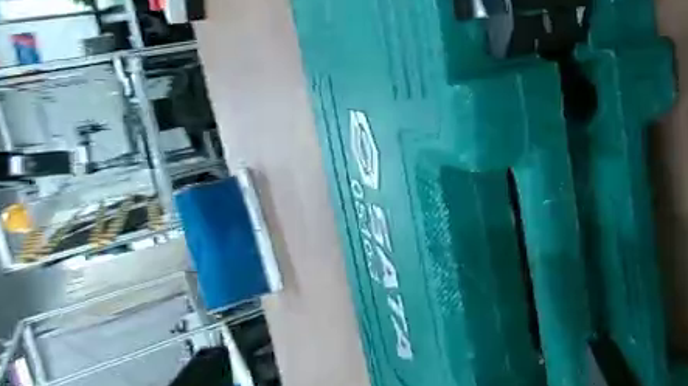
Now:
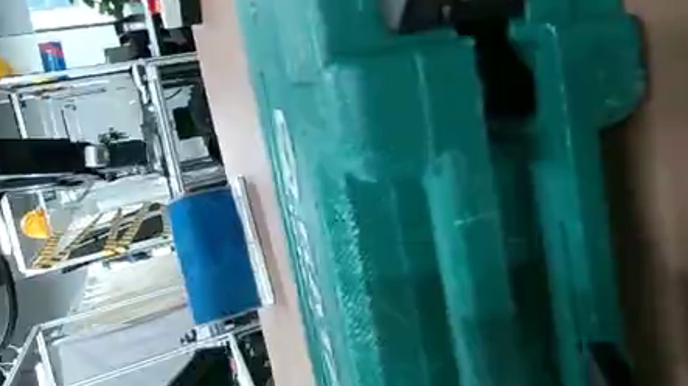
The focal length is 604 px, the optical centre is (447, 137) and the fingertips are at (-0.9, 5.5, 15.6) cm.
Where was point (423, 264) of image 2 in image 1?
[499, 236]
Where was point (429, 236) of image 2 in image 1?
[514, 213]
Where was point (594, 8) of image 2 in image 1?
[637, 32]
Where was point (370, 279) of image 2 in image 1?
[456, 250]
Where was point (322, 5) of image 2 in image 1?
[444, 38]
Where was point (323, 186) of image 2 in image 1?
[419, 177]
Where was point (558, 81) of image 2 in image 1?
[615, 92]
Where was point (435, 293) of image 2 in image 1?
[516, 258]
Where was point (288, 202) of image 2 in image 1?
[354, 190]
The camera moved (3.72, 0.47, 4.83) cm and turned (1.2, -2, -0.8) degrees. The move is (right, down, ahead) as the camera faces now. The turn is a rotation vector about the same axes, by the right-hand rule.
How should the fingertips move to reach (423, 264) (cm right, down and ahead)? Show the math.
Match in image 1: (499, 236)
Lens distortion: small
Corrected for the turn = (499, 236) rotated by (-1.2, 2, 0.8) degrees = (519, 250)
Shift in x = 519 - 423 = 96 px
Pixels from centre = 519 - 447 = 72 px
Depth = (focal length × move right - pixels from centre × move ahead) / shift = (604 × 3.72 - 72 × 4.83) / 96 = (2246.88 - 347.76) / 96 = 1899.12 / 96 = 19.8 cm
Right of the camera = (x - centre x) × depth / focal length = (423 - 447) × 19.8 / 604 = -0.8 cm
Down from the camera = (y - centre y) × depth / focal length = (264 - 137) × 19.8 / 604 = 4.2 cm
Offset = (right, down, depth) - fingertips = (-0.8, 4.2, 19.8) - (-0.9, 5.5, 15.6) = (0.1, -1.3, 4.2) cm
Would closing now pinch that exact spot? no
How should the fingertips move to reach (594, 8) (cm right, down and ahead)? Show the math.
Match in image 1: (637, 32)
Lens distortion: small
Corrected for the turn = (637, 32) rotated by (-1.2, 2, 0.8) degrees = (661, 47)
Shift in x = 661 - 594 = 67 px
Pixels from centre = 661 - 447 = 214 px
Depth = (focal length × move right - pixels from centre × move ahead) / shift = (604 × 3.72 - 214 × 4.83) / 67 = (2246.88 - 1033.62) / 67 = 1213.26 / 67 = 18.1 cm
Right of the camera = (x - centre x) × depth / focal length = (594 - 447) × 18.1 / 604 = 4.4 cm
Down from the camera = (y - centre y) × depth / focal length = (8 - 137) × 18.1 / 604 = -3.9 cm
Offset = (right, down, depth) - fingertips = (4.4, -3.9, 18.1) - (-0.9, 5.5, 15.6) = (5.3, -9.4, 2.5) cm
Would closing now pinch that exact spot? no
